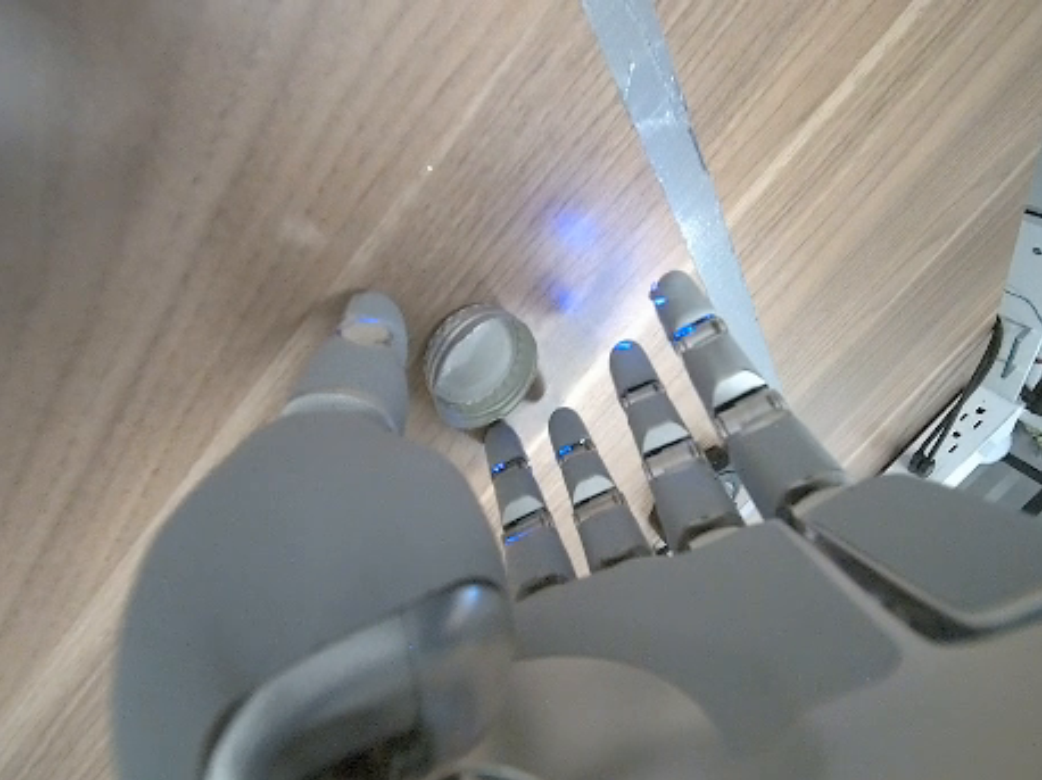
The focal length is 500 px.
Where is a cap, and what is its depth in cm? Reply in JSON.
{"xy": [478, 364], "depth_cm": 17.9}
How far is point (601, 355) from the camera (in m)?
0.214
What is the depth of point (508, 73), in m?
0.134
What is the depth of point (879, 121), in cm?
22.0
